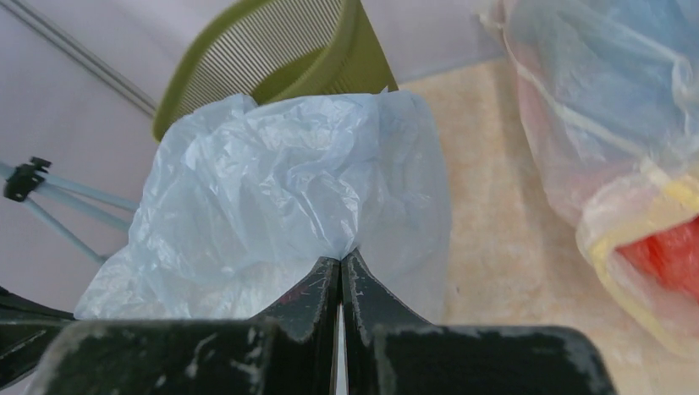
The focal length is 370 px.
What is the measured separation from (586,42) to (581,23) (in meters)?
0.017

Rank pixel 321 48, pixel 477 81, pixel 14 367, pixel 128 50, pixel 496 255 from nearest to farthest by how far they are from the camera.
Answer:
1. pixel 14 367
2. pixel 496 255
3. pixel 321 48
4. pixel 477 81
5. pixel 128 50

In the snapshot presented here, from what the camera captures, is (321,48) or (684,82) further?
(321,48)

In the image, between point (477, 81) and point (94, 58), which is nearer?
point (477, 81)

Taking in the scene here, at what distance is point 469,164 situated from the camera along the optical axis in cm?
53.8

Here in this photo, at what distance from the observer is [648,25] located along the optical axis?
25.6 centimetres

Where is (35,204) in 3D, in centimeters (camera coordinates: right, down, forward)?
(-46.8, 1.0, 54.0)

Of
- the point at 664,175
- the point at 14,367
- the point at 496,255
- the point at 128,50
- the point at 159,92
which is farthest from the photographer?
the point at 159,92

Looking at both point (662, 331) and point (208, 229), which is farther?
point (662, 331)

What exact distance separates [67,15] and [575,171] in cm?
95.7

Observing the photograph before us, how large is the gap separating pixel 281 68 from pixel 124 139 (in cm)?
56.1

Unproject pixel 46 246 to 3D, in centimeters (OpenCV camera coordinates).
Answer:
(-60.7, 9.8, 72.6)

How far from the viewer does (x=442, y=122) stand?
23.83 inches

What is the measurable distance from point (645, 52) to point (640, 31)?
17 mm

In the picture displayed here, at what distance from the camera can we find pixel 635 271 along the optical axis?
11.53 inches

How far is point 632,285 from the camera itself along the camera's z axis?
0.277 m

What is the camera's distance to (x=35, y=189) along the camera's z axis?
1.763ft

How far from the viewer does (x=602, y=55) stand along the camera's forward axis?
279 mm

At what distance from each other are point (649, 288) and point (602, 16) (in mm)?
220

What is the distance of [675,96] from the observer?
0.238m

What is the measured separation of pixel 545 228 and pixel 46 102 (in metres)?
0.951

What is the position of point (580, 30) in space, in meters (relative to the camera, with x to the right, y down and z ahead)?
(0.187, -0.134, 0.291)

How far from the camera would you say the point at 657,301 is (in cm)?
28.8
